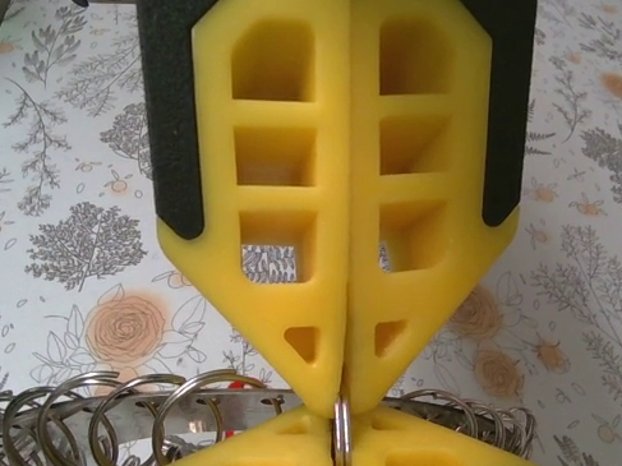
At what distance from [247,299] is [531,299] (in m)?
0.285

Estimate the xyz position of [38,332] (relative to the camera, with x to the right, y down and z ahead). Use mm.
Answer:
(-138, 50, 257)

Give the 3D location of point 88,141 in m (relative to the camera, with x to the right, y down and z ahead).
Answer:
(-0.148, -0.061, 0.337)

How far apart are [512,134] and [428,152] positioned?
0.041 ft

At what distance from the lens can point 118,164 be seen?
0.328m

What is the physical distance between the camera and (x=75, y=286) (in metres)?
0.274

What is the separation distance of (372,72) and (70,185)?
0.961 feet

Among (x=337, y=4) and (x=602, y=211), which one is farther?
(x=602, y=211)

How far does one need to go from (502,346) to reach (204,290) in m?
0.259

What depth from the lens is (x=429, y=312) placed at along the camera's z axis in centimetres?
7.4

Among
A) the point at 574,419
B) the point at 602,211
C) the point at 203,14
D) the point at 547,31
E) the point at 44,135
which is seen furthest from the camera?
the point at 547,31

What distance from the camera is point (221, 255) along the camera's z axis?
0.219 feet

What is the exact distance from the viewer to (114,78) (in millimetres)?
376

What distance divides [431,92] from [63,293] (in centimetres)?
25.4

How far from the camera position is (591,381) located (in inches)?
11.04

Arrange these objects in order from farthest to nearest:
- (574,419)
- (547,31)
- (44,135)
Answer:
1. (547,31)
2. (44,135)
3. (574,419)

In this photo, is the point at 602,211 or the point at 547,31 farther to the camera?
the point at 547,31

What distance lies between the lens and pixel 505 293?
0.309m

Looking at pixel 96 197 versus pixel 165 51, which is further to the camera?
pixel 96 197

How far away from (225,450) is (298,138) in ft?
0.150

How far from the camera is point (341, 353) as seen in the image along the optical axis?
72 millimetres

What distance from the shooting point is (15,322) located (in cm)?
25.9

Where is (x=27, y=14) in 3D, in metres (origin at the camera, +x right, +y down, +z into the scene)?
(-0.227, -0.175, 0.407)
